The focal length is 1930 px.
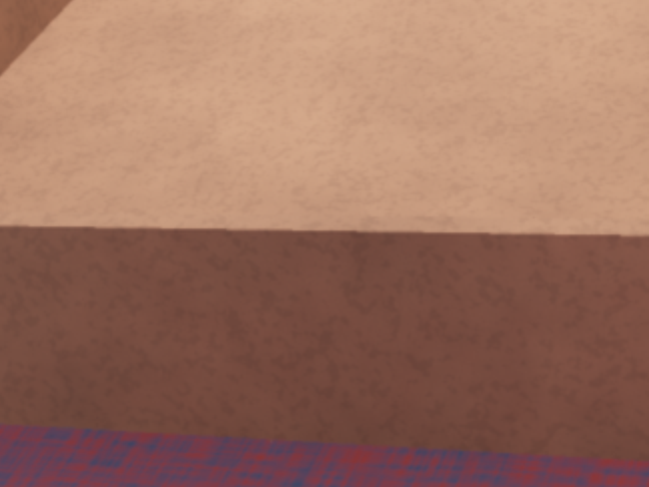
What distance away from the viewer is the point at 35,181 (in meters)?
0.76

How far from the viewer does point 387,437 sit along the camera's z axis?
1.877 feet

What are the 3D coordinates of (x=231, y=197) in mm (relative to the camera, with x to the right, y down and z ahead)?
(-35, -17, 720)

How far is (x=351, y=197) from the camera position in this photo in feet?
2.31

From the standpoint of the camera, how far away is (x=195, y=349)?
577mm

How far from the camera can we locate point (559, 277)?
52.3cm

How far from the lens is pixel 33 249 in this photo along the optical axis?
576 mm

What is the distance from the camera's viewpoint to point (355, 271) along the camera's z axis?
543 millimetres

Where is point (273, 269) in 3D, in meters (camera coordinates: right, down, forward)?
(-0.015, 0.007, 0.552)

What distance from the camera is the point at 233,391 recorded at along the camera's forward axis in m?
0.58

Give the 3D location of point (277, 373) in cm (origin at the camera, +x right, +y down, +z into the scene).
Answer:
(-1.4, 3.9, 57.2)

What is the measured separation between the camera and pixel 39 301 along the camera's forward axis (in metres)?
0.59
